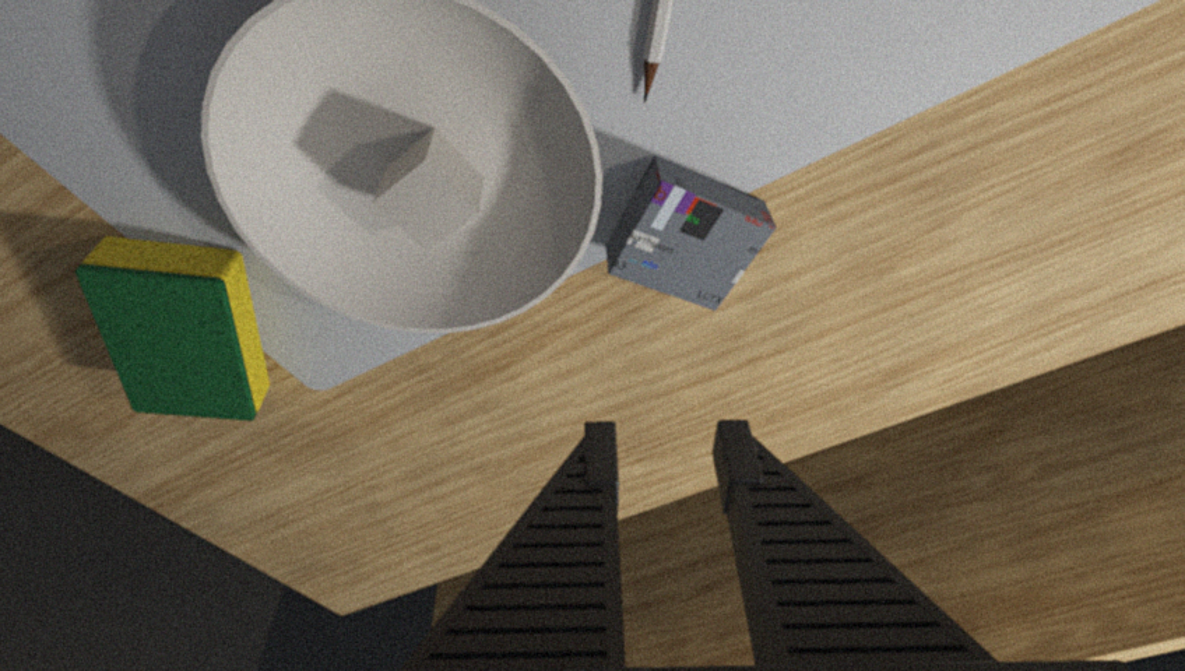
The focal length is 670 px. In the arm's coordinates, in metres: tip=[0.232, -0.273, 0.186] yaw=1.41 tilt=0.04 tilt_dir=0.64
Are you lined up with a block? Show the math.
Block: pixel (431, 190)
Where the gripper would land: (606, 61)
Error right in the image ≈ -0.087 m
Error up in the image ≈ -0.046 m
Image right, in the arm's axes = (cos(yaw), sin(yaw)) = (cos(1.41), sin(1.41)) = (0.160, 0.987)
Image up, in the arm's axes = (-sin(yaw), cos(yaw)) = (-0.987, 0.160)
Move = error right · image right + error up · image up = -0.087 · (0.160, 0.987) + (-0.046) · (-0.987, 0.160) = (0.031, -0.093) m
Target = tip + move = (0.232, -0.273) + (0.031, -0.093) = (0.263, -0.366) m
Distance to move = √(0.031² + (-0.093)²) = 0.098 m
Lined up (within 0.02 m)? 0.098 ≥ 0.02, so no
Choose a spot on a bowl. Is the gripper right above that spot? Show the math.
Bowl: pixel (364, 106)
Where the gripper would land: (606, 61)
Error right in the image ≈ -0.120 m
Error up in the image ≈ -0.020 m
Image right, in the arm's axes = (cos(yaw), sin(yaw)) = (cos(1.41), sin(1.41)) = (0.160, 0.987)
Image up, in the arm's axes = (-sin(yaw), cos(yaw)) = (-0.987, 0.160)
Move = error right · image right + error up · image up = -0.120 · (0.160, 0.987) + (-0.020) · (-0.987, 0.160) = (0.001, -0.122) m
Target = tip + move = (0.232, -0.273) + (0.001, -0.122) = (0.233, -0.395) m
Distance to move = √(0.001² + (-0.122)²) = 0.122 m
Lined up (within 0.02 m)? 0.122 ≥ 0.02, so no
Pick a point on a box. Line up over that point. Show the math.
Box: pixel (688, 235)
Where the gripper would land: (606, 61)
Error right in the image ≈ 0.043 m
Error up in the image ≈ -0.082 m
Image right, in the arm's axes = (cos(yaw), sin(yaw)) = (cos(1.41), sin(1.41)) = (0.160, 0.987)
Image up, in the arm's axes = (-sin(yaw), cos(yaw)) = (-0.987, 0.160)
Move = error right · image right + error up · image up = 0.043 · (0.160, 0.987) + (-0.082) · (-0.987, 0.160) = (0.088, 0.029) m
Target = tip + move = (0.232, -0.273) + (0.088, 0.029) = (0.320, -0.244) m
Distance to move = √(0.088² + 0.029²) = 0.093 m
Lined up before moving (within 0.02 m)? 0.093 ≥ 0.02, so no
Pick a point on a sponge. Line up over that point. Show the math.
Sponge: pixel (178, 327)
Where the gripper would land: (606, 61)
Error right in the image ≈ -0.246 m
Error up in the image ≈ -0.134 m
Image right, in the arm's axes = (cos(yaw), sin(yaw)) = (cos(1.41), sin(1.41)) = (0.160, 0.987)
Image up, in the arm's axes = (-sin(yaw), cos(yaw)) = (-0.987, 0.160)
Move = error right · image right + error up · image up = -0.246 · (0.160, 0.987) + (-0.134) · (-0.987, 0.160) = (0.093, -0.264) m
Target = tip + move = (0.232, -0.273) + (0.093, -0.264) = (0.325, -0.537) m
Distance to move = √(0.093² + (-0.264)²) = 0.280 m
Lined up before moving (within 0.02 m)? 0.280 ≥ 0.02, so no
